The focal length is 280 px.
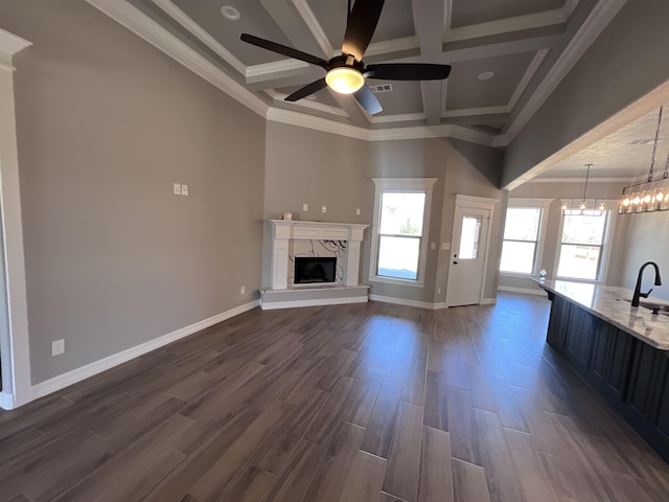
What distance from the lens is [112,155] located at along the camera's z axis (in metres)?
2.51

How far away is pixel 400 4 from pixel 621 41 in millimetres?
1657

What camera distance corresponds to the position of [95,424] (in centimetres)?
198

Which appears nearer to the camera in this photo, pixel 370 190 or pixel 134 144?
pixel 134 144

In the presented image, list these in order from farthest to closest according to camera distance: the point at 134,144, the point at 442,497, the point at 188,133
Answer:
the point at 188,133
the point at 134,144
the point at 442,497

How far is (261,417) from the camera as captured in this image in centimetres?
213

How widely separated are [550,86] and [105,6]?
14.5ft

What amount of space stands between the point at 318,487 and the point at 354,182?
4.66 m

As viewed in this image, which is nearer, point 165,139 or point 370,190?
point 165,139

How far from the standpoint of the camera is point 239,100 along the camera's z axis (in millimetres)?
3965

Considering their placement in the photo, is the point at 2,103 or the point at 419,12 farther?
the point at 419,12

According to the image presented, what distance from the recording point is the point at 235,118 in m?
3.93

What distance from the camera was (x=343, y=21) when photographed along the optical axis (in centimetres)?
268

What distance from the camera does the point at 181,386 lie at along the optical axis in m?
2.45

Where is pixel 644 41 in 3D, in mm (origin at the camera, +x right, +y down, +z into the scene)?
(1912, -1293, 1709)

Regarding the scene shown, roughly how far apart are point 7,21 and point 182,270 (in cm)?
234

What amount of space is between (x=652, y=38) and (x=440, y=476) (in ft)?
9.59

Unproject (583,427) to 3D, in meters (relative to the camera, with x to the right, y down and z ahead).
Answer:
(1.99, 1.41, 2.21)

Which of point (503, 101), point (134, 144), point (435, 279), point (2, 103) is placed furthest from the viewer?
point (435, 279)

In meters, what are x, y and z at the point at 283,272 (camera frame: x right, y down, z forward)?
(-0.88, 0.37, 4.83)

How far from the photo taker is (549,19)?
2.46 m

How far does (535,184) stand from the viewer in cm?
684

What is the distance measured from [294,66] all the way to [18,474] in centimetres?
417
